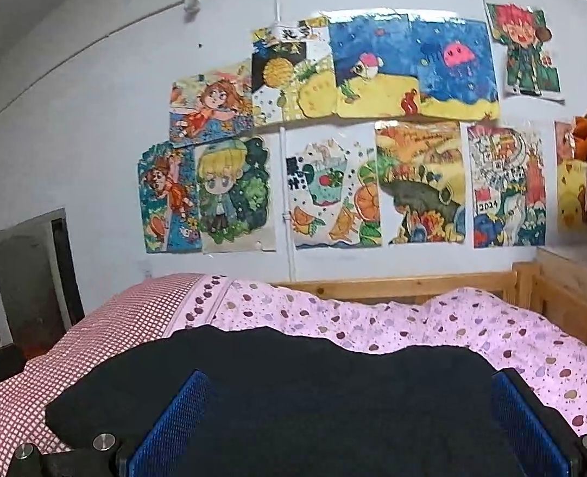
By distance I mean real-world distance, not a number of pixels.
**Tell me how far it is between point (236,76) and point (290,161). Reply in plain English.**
That's roughly 35.2 centimetres.

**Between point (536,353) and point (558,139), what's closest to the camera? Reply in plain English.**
Pretty sure it's point (536,353).

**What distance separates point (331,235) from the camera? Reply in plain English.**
Depth: 97.8 centimetres.

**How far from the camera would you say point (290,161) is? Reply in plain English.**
Somewhere near 98.2 centimetres.

